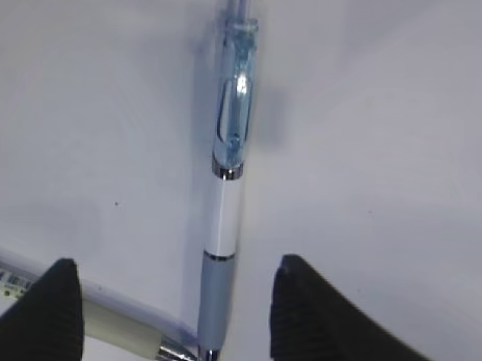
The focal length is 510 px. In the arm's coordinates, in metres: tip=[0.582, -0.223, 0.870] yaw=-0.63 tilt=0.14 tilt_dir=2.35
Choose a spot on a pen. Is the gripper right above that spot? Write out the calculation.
Pen: pixel (239, 49)
Spot straight below the gripper: (196, 157)
Offset right in the image ≈ 0.014 m
Offset up in the image ≈ 0.041 m
Image right, in the arm's axes = (cos(yaw), sin(yaw)) = (cos(-0.63), sin(-0.63)) = (0.808, -0.589)
Image up, in the arm's axes = (-sin(yaw), cos(yaw)) = (0.589, 0.808)
Move = offset right × image right + offset up × image up = 0.014 × (0.808, -0.589) + 0.041 × (0.589, 0.808) = (0.035, 0.025) m
Goal = tip + move = (0.582, -0.223) + (0.035, 0.025) = (0.617, -0.198) m
Length of the move = √(0.035² + 0.025²) = 0.043 m
Lined up (within 0.02 m)? 0.043 ≥ 0.02, so no
